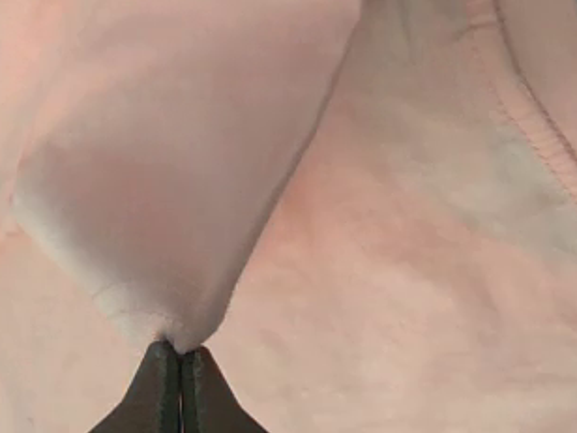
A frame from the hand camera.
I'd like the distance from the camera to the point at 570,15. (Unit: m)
Roughly 0.198m
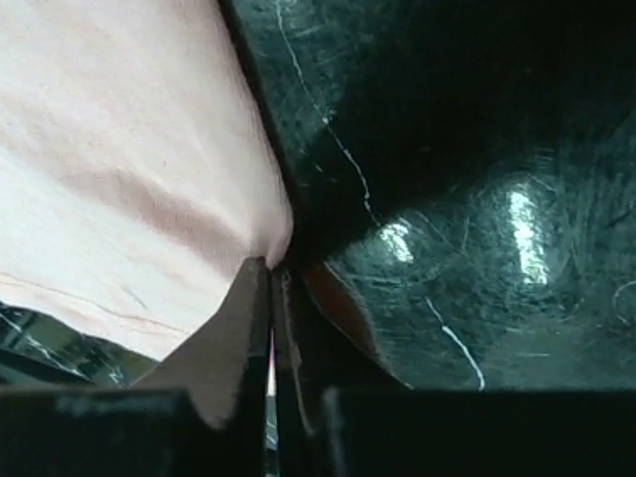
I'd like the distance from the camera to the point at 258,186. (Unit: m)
Roughly 0.126m
